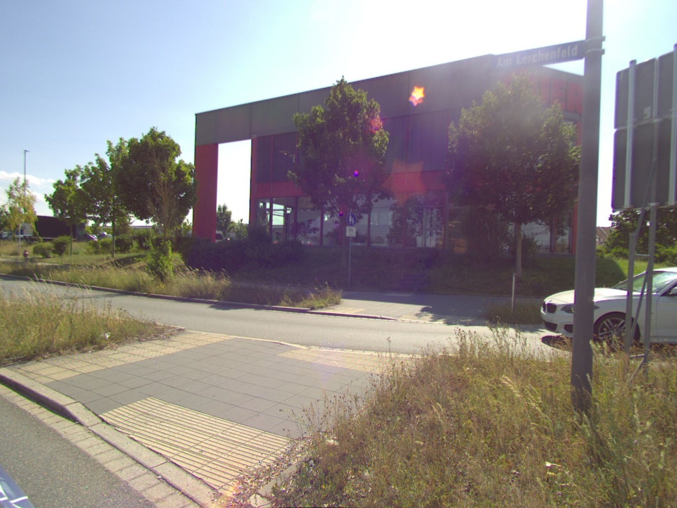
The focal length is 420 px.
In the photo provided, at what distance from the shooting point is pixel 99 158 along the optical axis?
90.9ft

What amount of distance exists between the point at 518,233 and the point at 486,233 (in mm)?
1715

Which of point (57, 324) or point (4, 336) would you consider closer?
point (4, 336)

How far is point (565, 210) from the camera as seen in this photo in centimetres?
1577

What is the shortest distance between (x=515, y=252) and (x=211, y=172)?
23782 millimetres

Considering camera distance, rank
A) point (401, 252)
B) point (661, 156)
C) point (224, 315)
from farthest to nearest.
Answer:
1. point (401, 252)
2. point (224, 315)
3. point (661, 156)

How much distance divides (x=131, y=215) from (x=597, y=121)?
103 feet

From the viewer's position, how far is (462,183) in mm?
16983

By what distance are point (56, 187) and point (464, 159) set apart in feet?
95.8

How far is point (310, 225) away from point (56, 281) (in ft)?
53.6

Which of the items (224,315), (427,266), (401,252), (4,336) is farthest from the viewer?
(401,252)

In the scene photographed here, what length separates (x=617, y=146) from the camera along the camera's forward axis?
15.8 feet

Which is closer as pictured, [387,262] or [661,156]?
[661,156]

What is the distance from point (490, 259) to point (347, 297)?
9446 mm

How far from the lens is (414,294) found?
16418 mm

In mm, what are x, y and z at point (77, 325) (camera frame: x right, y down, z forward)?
(-4136, 1106, 6515)

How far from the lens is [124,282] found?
1547 centimetres

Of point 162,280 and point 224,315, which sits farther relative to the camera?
point 162,280

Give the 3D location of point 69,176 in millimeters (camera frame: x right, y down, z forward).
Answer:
(-20268, -5664, 30908)

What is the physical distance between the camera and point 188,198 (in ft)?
87.1

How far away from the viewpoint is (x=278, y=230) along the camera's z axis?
38.5 meters

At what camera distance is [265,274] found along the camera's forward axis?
69.1 feet

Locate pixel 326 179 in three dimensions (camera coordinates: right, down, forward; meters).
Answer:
(-0.60, -3.50, 20.47)
